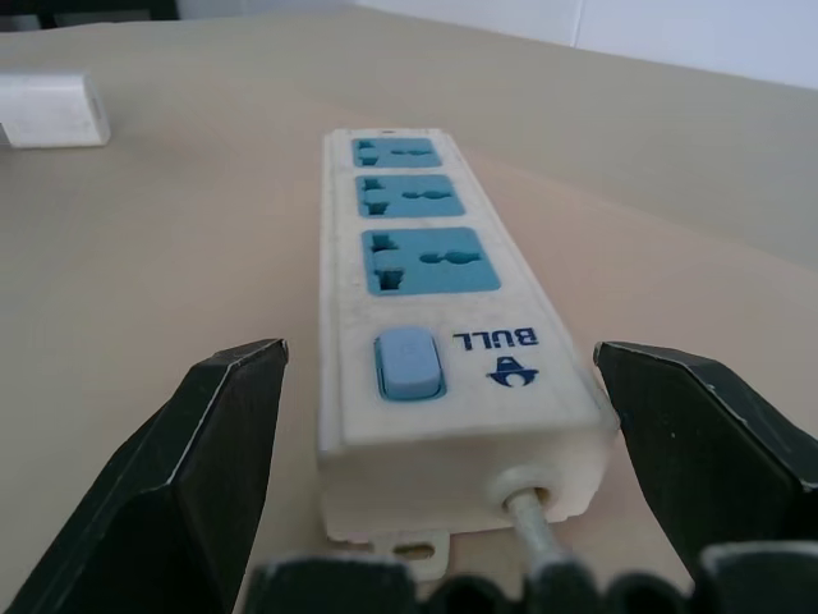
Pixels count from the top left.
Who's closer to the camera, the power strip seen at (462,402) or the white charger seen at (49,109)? the power strip
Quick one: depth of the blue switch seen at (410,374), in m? 0.089 m
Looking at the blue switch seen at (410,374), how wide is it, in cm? 1.1 cm
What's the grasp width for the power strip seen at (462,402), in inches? 2.0 in
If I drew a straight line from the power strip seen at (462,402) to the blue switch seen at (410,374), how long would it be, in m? 0.010 m
